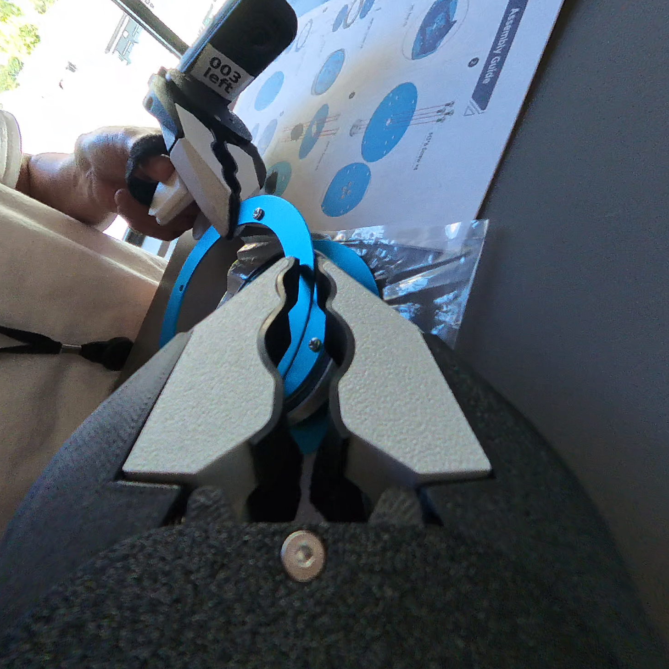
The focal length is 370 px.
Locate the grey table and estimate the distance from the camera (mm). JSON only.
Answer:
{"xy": [609, 289], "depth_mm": 121}

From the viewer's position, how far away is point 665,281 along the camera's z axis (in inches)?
4.47

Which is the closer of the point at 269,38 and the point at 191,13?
the point at 269,38

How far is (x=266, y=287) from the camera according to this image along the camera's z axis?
0.365 ft

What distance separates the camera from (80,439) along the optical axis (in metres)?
0.068

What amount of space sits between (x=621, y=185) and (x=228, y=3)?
254 mm

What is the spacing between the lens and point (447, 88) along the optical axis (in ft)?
0.602

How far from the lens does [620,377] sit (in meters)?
0.114

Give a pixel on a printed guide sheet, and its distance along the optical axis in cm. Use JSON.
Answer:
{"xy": [394, 60], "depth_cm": 21.5}

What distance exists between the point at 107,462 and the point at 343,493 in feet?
0.359

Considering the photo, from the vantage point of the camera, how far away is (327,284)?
0.118m

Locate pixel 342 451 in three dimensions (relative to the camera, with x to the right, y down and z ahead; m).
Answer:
(0.001, 0.022, 0.074)

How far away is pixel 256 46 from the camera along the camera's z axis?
239 mm

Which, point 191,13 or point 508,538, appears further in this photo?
point 191,13

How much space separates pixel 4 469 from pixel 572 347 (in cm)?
39.1

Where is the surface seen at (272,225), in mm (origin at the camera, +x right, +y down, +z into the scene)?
(-30, -52, 167)

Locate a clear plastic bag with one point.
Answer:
[428,265]

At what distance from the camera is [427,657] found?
0.046 meters

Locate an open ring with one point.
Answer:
(281,212)

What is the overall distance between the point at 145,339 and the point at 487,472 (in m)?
0.328

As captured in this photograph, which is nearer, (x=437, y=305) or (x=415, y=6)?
(x=437, y=305)
